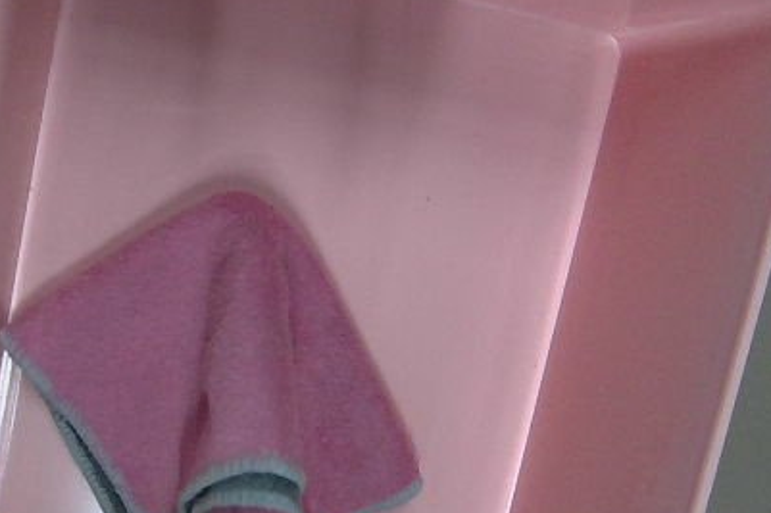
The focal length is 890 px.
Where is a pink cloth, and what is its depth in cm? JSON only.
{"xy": [204, 373], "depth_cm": 34.0}
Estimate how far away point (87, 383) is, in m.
0.34
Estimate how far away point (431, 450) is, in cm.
37.4
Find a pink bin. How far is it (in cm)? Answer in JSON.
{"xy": [523, 112], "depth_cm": 35.8}
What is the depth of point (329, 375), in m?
0.36
